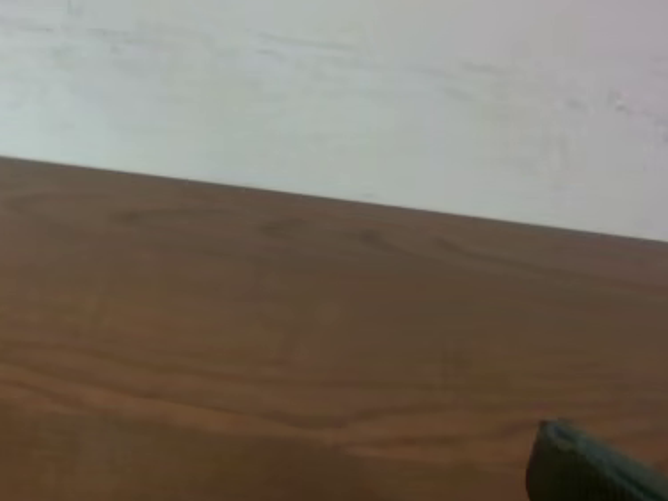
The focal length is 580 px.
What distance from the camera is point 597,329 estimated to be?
0.488 metres

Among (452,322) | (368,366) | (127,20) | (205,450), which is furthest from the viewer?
(127,20)

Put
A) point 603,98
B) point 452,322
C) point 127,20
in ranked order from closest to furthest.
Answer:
point 452,322
point 127,20
point 603,98

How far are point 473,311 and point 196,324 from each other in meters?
0.219

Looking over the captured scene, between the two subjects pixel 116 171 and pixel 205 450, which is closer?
pixel 205 450

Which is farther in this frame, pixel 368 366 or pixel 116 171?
pixel 116 171

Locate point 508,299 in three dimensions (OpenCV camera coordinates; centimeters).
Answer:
(14.1, 4.1, 50.5)

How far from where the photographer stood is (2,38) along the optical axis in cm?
52.0

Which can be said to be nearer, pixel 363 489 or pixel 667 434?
pixel 363 489

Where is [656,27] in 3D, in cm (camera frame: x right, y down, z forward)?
(27.9, -19.6, 56.0)

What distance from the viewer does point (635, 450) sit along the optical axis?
371 mm

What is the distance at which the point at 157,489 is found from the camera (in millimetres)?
273

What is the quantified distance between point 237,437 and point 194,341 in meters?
0.086

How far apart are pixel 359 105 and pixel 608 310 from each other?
0.928 feet

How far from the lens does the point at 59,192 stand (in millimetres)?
525

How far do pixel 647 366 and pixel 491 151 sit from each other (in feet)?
0.816

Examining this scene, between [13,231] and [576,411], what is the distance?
0.441 meters

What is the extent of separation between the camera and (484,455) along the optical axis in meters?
0.341

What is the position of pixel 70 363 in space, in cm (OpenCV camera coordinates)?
(-16.3, 7.0, 33.4)

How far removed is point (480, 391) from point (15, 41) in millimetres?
517

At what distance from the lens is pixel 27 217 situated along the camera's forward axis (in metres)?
0.474

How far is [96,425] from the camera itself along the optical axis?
0.297m

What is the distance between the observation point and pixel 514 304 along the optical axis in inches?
19.59
